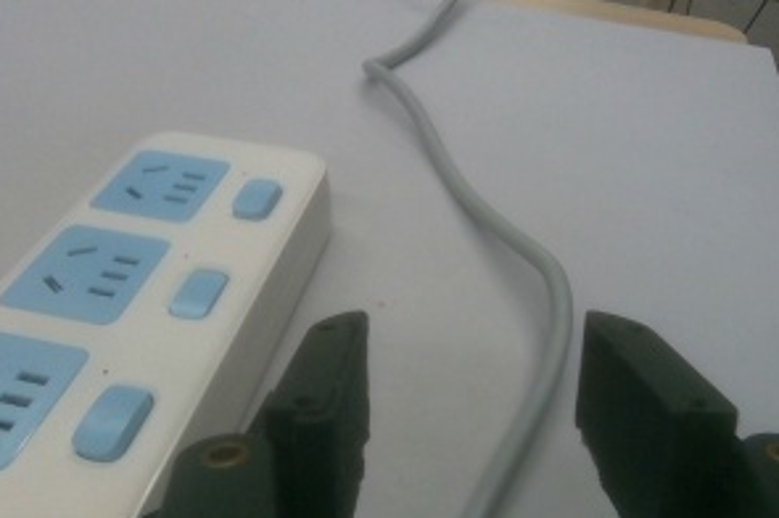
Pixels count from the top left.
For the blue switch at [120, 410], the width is 1.8cm.
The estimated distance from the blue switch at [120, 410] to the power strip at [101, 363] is 1.7cm.
